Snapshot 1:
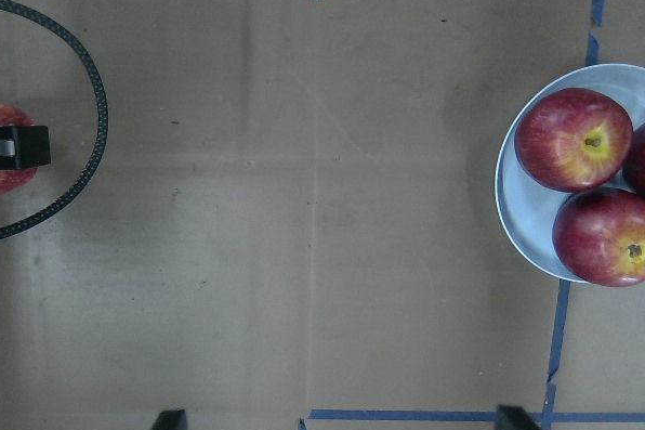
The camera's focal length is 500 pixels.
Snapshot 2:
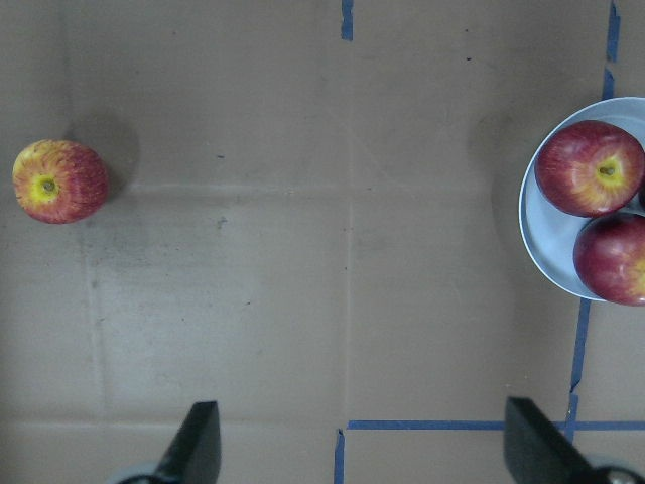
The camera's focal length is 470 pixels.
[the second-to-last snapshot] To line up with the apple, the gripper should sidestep right.
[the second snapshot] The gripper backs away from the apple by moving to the right.
